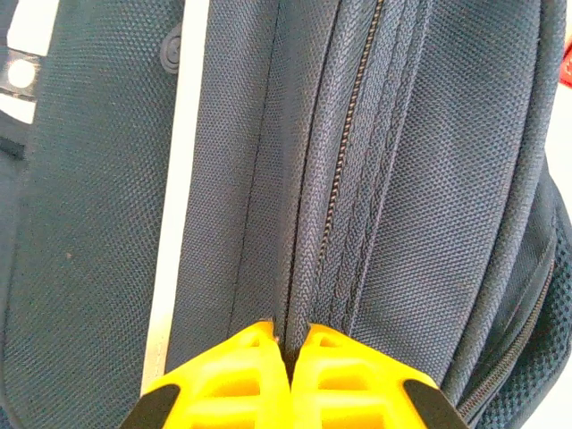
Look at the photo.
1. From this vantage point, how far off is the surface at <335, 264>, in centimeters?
Approx. 8.6 centimeters
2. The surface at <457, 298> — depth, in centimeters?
Approx. 8.9 centimeters
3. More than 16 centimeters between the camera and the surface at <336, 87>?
No
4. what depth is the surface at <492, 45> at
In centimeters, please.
Approx. 8.5 centimeters
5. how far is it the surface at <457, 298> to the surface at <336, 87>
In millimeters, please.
Approx. 60 millimeters
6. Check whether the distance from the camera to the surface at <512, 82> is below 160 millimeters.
Yes
